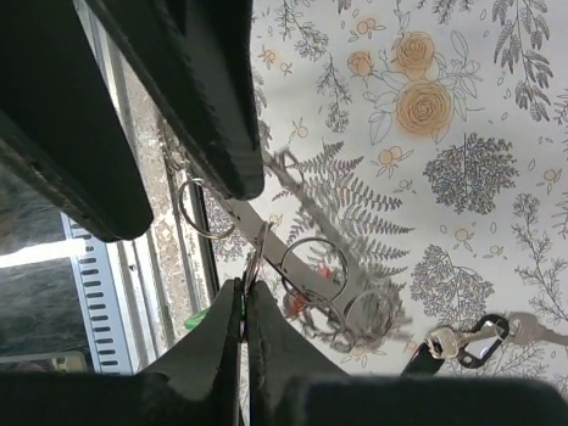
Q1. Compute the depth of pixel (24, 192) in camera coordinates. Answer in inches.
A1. 16.8 in.

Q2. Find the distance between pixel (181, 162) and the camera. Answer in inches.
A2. 15.7 in.

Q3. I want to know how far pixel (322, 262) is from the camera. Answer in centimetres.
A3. 38.7 cm.

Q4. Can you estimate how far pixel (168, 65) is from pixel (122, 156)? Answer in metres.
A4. 0.046 m.

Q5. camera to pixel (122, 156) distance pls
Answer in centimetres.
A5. 11.3 cm.

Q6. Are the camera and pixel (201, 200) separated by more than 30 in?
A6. No.

